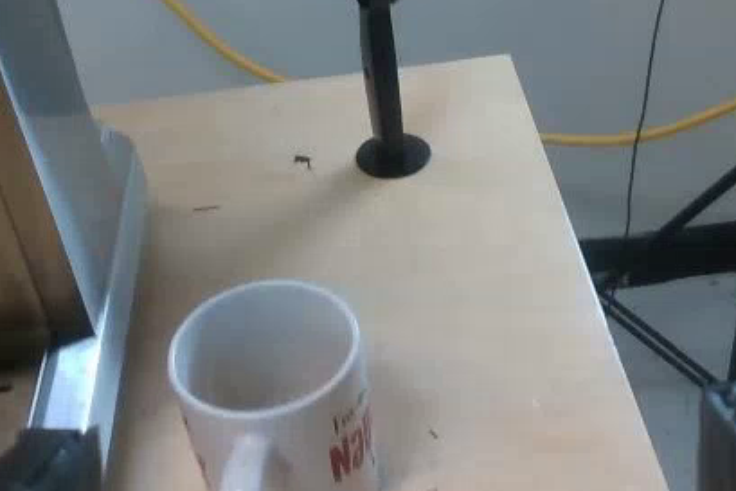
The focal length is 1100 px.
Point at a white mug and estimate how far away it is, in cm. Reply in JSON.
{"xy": [265, 358], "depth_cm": 51.7}
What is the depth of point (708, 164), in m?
1.517
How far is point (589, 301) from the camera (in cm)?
61.1
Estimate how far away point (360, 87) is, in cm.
81.0
